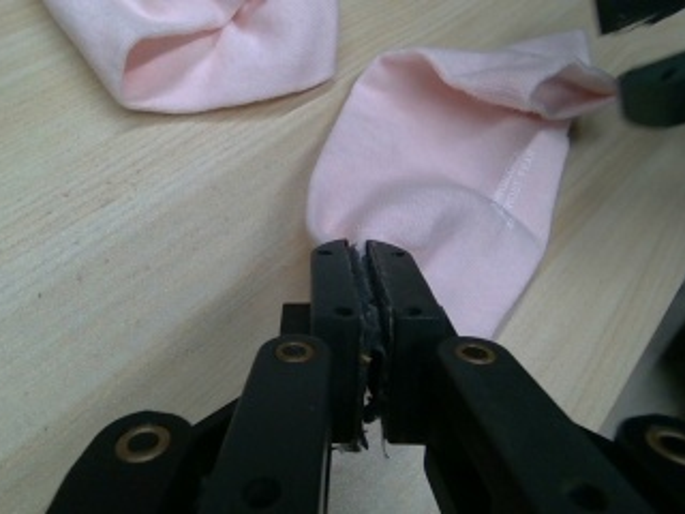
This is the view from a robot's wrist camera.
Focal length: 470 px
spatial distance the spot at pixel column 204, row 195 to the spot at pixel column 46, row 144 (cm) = 4.6
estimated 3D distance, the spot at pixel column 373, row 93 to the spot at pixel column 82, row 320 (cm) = 11.7
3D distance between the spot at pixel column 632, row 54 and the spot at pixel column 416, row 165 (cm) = 15.2
